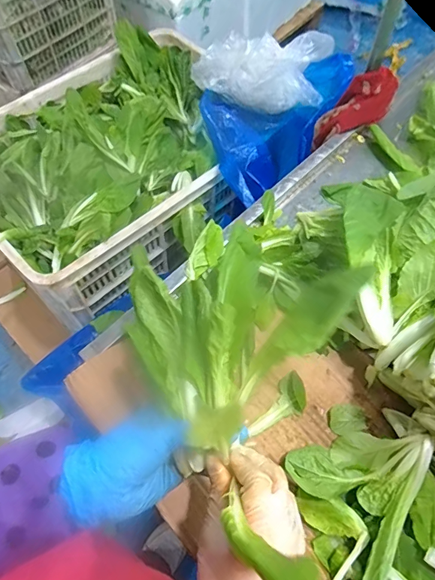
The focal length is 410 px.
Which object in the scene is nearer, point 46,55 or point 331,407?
point 331,407

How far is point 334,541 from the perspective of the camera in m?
0.384

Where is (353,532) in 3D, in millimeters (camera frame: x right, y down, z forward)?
(122, 219, 374)

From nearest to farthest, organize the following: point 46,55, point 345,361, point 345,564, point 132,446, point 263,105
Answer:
point 132,446 < point 345,564 < point 345,361 < point 263,105 < point 46,55

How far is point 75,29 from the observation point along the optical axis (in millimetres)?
1162

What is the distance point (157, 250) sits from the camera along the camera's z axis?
808 millimetres

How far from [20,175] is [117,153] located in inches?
7.43

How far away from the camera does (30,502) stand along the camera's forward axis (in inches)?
10.62

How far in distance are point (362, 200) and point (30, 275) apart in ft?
1.610

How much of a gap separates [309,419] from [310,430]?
0.44 inches

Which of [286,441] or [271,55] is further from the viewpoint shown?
[271,55]

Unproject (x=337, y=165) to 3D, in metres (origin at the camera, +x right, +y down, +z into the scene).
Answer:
(0.175, -0.182, 0.605)

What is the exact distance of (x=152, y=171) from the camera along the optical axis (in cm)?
78.8

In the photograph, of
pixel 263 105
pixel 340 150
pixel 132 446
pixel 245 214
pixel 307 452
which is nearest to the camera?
pixel 132 446

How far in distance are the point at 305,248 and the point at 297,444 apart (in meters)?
0.232

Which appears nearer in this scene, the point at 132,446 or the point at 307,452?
the point at 132,446

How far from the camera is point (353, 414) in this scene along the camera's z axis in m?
0.441

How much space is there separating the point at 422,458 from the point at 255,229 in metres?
0.306

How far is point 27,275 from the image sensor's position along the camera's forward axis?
2.099 feet

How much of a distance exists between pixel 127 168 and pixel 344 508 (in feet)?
2.110

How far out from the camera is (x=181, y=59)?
2.811 ft

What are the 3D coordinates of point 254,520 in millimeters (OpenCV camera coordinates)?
(24, 150, 269)

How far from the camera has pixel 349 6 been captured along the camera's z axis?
1.888 meters
